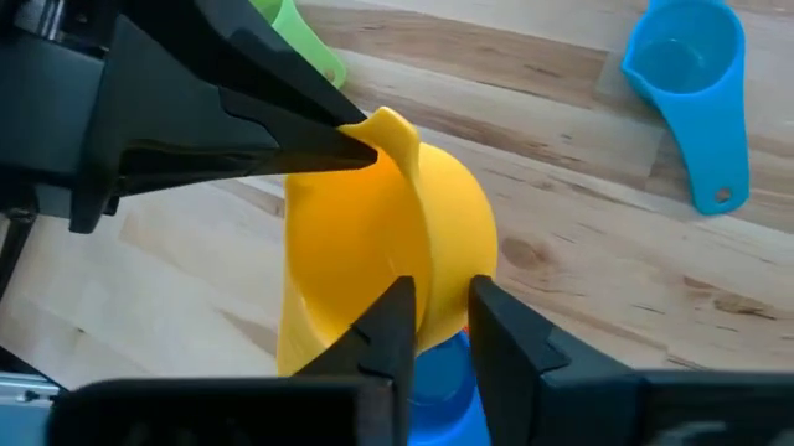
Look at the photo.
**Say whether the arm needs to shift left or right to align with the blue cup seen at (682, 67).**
right

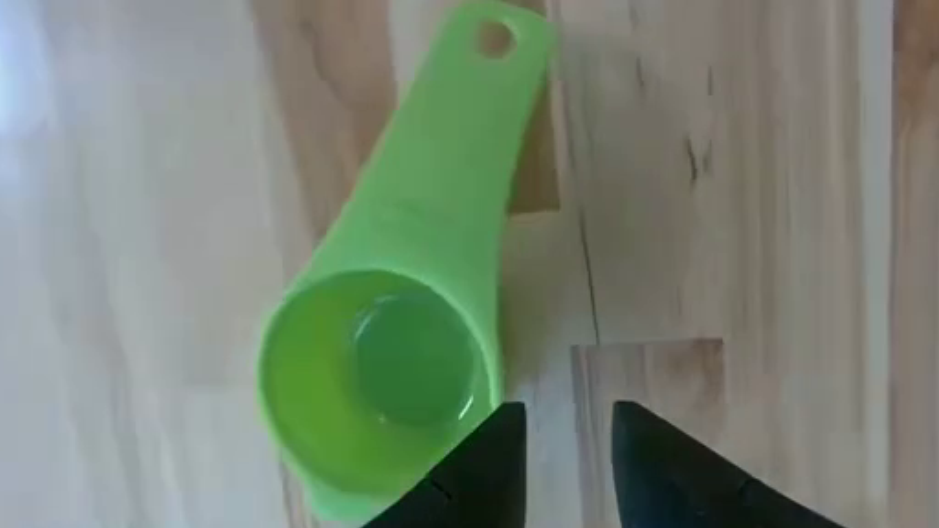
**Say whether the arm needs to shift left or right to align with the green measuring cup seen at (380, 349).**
left

